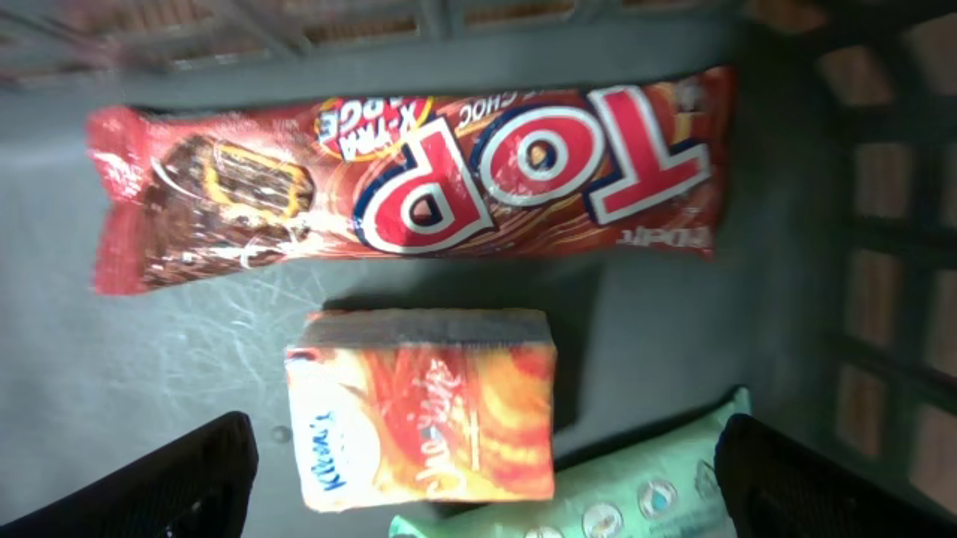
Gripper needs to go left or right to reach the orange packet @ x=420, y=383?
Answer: left
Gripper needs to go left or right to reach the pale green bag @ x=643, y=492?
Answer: right
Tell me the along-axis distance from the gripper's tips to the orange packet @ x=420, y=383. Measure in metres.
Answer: 0.03m forward.
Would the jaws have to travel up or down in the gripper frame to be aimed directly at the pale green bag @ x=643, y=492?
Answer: Down.
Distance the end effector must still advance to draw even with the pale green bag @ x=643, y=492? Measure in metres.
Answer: Roughly 0.03m.
